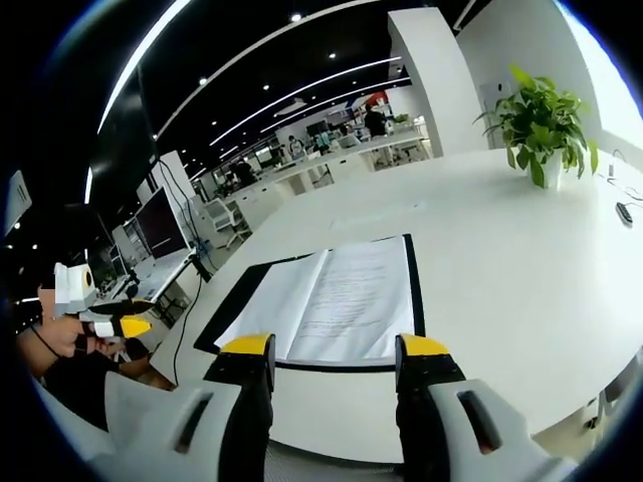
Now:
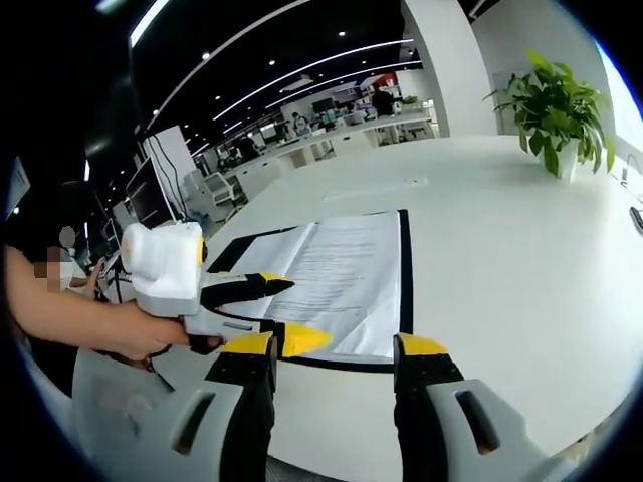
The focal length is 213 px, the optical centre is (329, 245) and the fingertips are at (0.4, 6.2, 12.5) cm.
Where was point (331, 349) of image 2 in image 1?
[360, 357]
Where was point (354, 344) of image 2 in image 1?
[380, 351]
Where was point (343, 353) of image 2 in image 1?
[370, 358]
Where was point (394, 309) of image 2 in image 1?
[408, 319]
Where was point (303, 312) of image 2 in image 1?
[332, 329]
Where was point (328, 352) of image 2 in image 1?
[357, 359]
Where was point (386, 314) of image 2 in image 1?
[403, 325]
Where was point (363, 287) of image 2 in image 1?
[381, 304]
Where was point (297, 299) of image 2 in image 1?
[325, 319]
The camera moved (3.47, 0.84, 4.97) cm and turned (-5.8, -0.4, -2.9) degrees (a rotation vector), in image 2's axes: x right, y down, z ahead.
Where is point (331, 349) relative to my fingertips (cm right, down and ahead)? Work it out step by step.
Match in image 1: (360, 357)
Lens distortion: too large to triangulate
Depth: about 20.9 cm
Right of the camera: about 0.1 cm
Down from the camera: about 11.2 cm
From the fingertips = (right, down, depth) - fingertips = (0.1, 11.2, 20.9) - (0.4, 6.2, 12.5) = (-0.3, 5.0, 8.4) cm
Between the fingers? no
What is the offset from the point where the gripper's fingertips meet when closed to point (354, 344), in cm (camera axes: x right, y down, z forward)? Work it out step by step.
Match in image 1: (380, 351)
Lens distortion: too large to triangulate
Depth: about 20.4 cm
Right of the camera: about 2.5 cm
Down from the camera: about 10.4 cm
From the fingertips = (right, down, depth) - fingertips = (2.5, 10.4, 20.4) - (0.4, 6.2, 12.5) = (2.1, 4.2, 7.9) cm
Between the fingers? no
